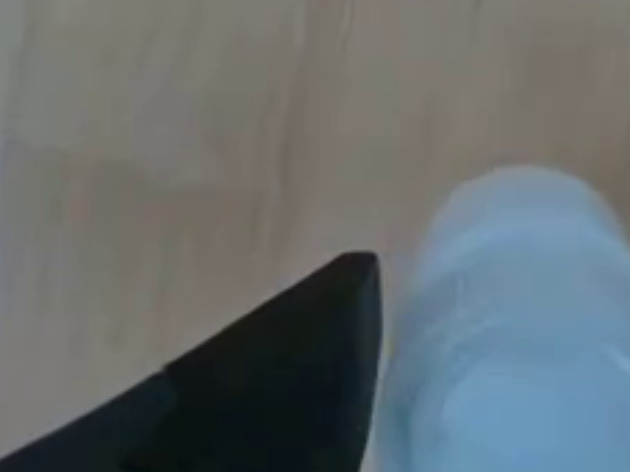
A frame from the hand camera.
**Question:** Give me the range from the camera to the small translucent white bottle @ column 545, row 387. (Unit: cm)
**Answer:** Around 8.6 centimeters.

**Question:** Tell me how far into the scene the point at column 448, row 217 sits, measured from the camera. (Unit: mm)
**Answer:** Depth: 128 millimeters.

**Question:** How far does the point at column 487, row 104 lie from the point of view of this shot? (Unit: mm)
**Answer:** Somewhere near 135 millimeters.

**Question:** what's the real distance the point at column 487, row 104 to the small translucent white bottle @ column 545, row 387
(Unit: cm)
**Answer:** About 6.0 centimeters apart.

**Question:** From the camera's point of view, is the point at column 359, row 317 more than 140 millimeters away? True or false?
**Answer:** False

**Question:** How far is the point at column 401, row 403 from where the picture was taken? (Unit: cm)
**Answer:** It's roughly 9.2 centimeters from the lens.

